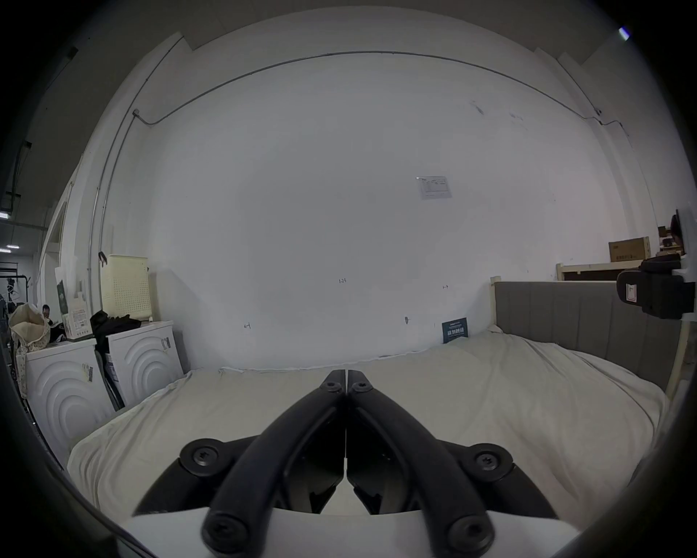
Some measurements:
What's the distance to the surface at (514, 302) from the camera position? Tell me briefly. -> Around 0.882 meters.
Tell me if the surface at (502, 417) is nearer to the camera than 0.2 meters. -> no
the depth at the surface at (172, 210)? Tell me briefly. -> Roughly 1.222 meters.
